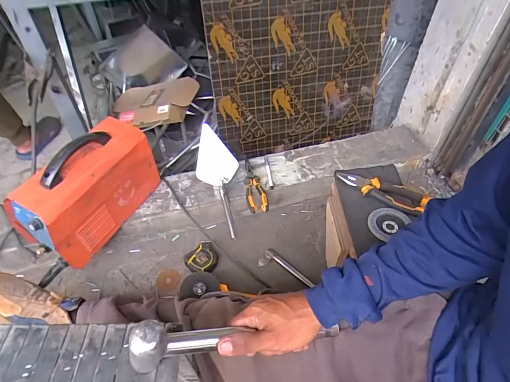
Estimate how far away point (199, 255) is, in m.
0.91
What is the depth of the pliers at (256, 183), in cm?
99.3
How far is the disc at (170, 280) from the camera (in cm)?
92.5
